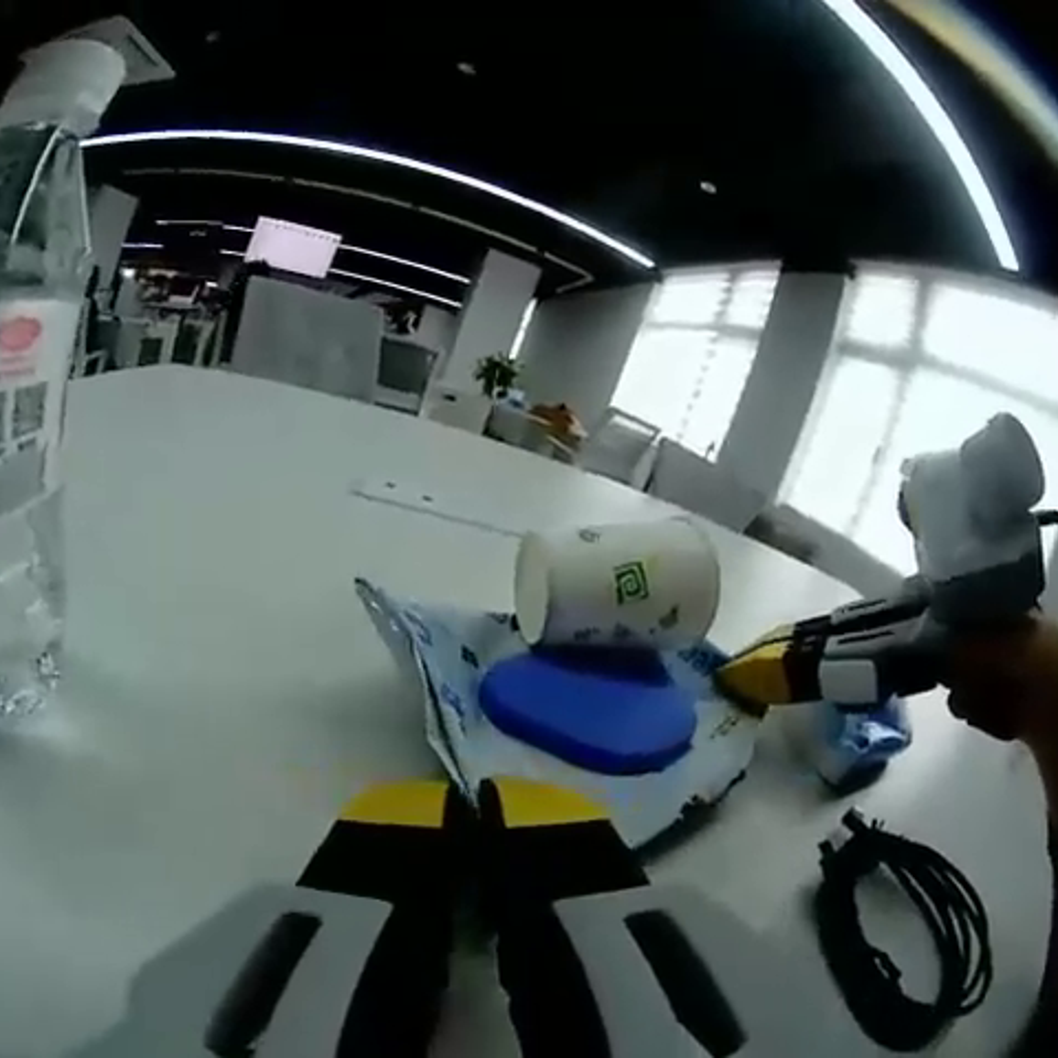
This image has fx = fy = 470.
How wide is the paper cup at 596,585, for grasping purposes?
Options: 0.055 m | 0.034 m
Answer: 0.055 m
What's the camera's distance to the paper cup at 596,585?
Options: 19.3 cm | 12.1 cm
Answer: 19.3 cm
